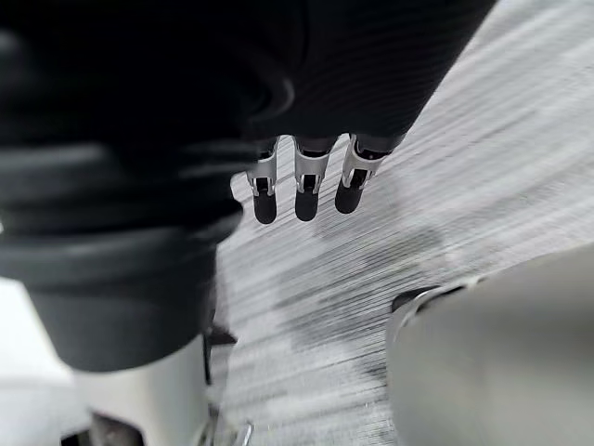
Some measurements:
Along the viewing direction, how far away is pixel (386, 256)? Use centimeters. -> I'd estimate 53.5 cm.
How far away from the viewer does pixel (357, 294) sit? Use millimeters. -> 554 mm.
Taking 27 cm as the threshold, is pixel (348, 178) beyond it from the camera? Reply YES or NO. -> NO
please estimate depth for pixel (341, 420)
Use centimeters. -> 54.8 cm from the camera.
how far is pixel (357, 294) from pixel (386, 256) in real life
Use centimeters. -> 9.2 cm
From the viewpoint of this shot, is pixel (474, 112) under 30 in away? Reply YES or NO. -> YES
